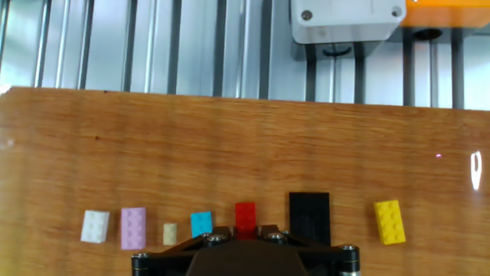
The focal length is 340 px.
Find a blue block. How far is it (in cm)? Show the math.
Position in the image: (201, 223)
Edge pixels: (192, 225), (211, 223)
Span in the image = sqrt((211 - 192)^2 + (225 - 223)^2) = 19 px
True span ≈ 1.6 cm
Distance from the camera = focal length * true span / span in the image = 340 * 1.6 / 19 = 28.6 cm
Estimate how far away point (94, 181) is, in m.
0.294
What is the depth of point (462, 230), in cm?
27.4
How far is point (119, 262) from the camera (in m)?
0.285
